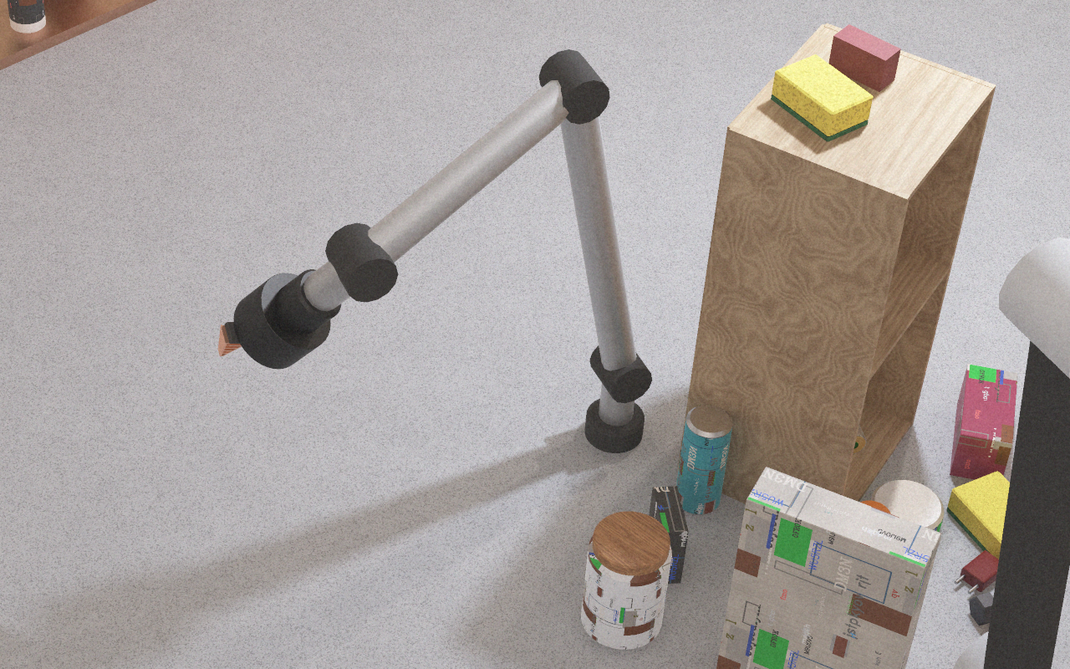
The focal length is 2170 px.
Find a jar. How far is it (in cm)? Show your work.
Pixel: (626, 580)
Opposite edges: (615, 648), (636, 512)
Span in pixels = √((636 - 615)² + (648 - 512)²) = 138 px
Real span ≈ 15.3 cm
Depth = focal length · real span / span in pixels = 2170 · 15.3 / 138 = 240.6 cm
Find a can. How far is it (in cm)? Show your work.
Pixel: (704, 458)
Opposite edges: (680, 456), (725, 463)
Span in pixels = √((725 - 680)² + (463 - 456)²) = 46 px
Real span ≈ 5.2 cm
Depth = focal length · real span / span in pixels = 2170 · 5.2 / 46 = 245.3 cm
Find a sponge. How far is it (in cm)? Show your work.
Pixel: (822, 98)
Opposite edges: (782, 68), (860, 127)
Span in pixels = √((860 - 782)² + (127 - 68)²) = 98 px
Real span ≈ 10.1 cm
Depth = focal length · real span / span in pixels = 2170 · 10.1 / 98 = 223.6 cm
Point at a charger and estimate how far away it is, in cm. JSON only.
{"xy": [980, 572], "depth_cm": 244.8}
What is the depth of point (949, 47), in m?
3.259
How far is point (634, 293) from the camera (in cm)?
279.9
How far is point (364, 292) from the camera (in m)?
2.091
